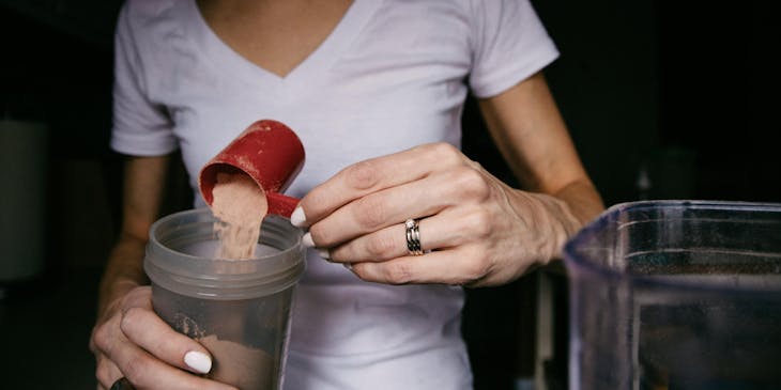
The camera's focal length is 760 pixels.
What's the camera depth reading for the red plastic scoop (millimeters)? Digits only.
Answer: 437
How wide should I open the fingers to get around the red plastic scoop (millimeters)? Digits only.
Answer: 54
